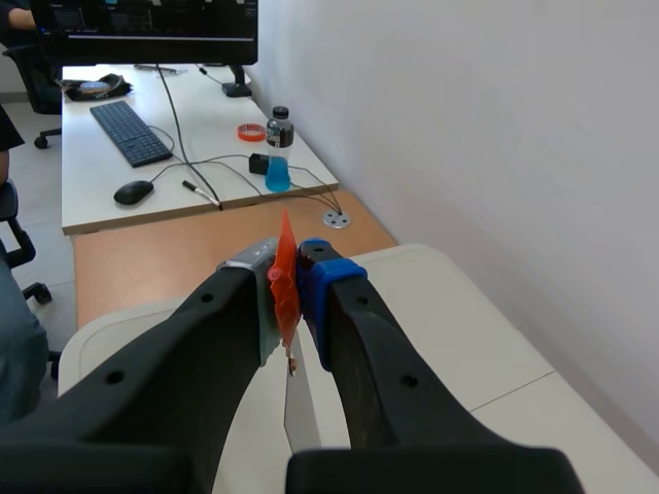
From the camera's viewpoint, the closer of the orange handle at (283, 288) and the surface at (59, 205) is the orange handle at (283, 288).
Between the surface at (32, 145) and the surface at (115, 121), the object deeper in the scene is the surface at (32, 145).
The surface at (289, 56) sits 134.9 centimeters from the camera.
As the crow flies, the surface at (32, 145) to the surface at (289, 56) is 189.9 centimeters.
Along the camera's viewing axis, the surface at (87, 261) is 82.7 centimeters out.
